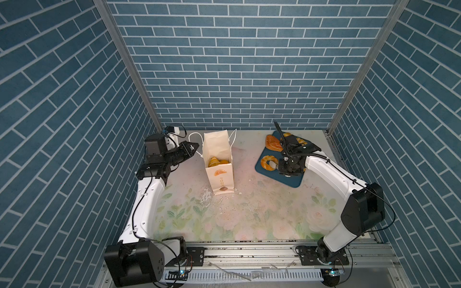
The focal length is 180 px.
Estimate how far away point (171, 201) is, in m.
0.919
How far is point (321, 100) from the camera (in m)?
1.095
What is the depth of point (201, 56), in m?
0.894
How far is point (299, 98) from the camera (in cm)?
108.5
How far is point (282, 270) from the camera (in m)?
0.723
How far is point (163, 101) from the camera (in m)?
1.110
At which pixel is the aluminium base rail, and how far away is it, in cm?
(209, 265), 73.5 cm
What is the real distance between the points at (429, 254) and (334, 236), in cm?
35.2
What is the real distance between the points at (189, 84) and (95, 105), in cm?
46.5
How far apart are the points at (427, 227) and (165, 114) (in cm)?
137.9
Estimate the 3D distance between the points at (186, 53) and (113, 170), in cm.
65.6
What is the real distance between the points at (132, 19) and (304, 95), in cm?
94.6
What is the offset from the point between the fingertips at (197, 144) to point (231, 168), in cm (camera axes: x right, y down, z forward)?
15.2, 10.2, -0.6
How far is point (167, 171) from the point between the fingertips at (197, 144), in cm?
22.3
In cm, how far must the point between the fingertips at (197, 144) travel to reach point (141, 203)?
35.6
